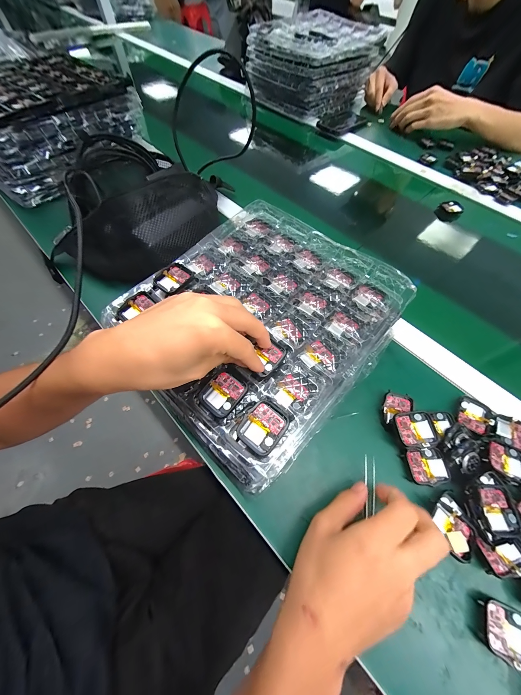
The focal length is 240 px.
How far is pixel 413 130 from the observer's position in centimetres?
64.4

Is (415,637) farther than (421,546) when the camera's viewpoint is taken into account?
Yes

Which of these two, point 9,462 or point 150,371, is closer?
point 150,371

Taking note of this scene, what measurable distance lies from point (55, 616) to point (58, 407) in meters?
0.227

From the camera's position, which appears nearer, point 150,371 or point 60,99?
point 150,371

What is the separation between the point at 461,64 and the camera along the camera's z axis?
76.0cm

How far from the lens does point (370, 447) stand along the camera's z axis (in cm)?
29.0

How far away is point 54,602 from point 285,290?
16.96 inches

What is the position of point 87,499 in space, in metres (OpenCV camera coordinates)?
(-0.268, 0.235, 0.374)

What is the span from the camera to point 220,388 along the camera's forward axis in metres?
0.241

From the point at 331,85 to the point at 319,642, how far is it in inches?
41.00

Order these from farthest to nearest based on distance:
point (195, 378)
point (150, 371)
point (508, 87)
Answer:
point (508, 87), point (195, 378), point (150, 371)

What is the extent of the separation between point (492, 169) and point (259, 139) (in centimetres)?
65.0

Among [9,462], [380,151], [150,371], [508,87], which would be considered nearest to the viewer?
[150,371]

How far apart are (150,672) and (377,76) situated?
127.6 cm

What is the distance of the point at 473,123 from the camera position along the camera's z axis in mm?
618

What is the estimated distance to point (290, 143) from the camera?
0.761 meters

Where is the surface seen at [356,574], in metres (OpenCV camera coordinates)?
(0.073, 0.171, 0.182)

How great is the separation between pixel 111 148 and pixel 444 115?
2.547 ft

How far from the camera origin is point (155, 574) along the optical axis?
12.60 inches

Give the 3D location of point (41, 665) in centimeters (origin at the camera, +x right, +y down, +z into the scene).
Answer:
(-21.5, 31.2, 23.7)

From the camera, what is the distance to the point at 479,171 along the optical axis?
0.551 meters

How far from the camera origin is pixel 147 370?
179 mm
